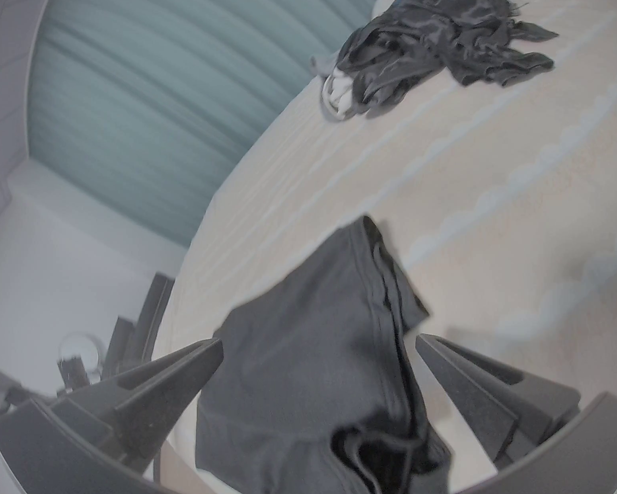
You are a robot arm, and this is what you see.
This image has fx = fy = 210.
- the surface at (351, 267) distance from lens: 157 mm.
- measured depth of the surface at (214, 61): 987 mm.
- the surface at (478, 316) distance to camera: 88 mm.
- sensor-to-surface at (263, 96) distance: 1206 mm.
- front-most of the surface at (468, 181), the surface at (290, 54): The surface at (468, 181).
